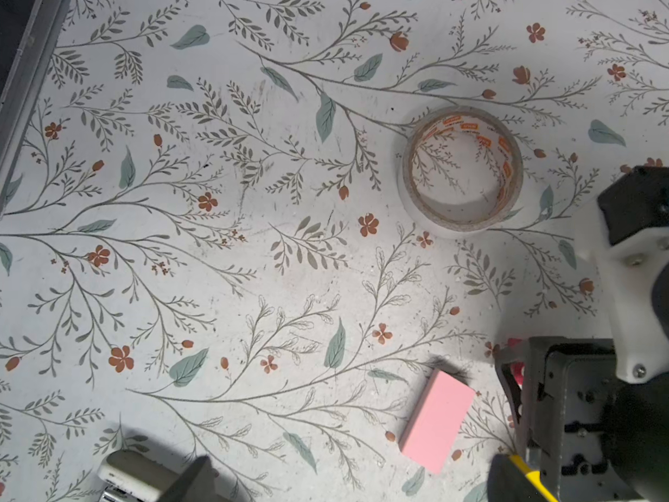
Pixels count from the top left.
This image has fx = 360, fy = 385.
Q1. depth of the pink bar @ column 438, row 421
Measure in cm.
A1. Around 24.8 cm.

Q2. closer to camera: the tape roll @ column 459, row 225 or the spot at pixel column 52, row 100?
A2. The tape roll @ column 459, row 225 is nearer.

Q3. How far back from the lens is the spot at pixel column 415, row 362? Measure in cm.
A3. The camera is 27.0 cm from the spot at pixel column 415, row 362.

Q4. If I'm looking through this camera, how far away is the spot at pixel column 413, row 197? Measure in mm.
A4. Estimated at 266 mm.

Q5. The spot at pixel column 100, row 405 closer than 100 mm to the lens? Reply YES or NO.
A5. NO

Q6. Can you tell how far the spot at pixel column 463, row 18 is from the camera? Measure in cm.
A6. The spot at pixel column 463, row 18 sits about 31.7 cm away.

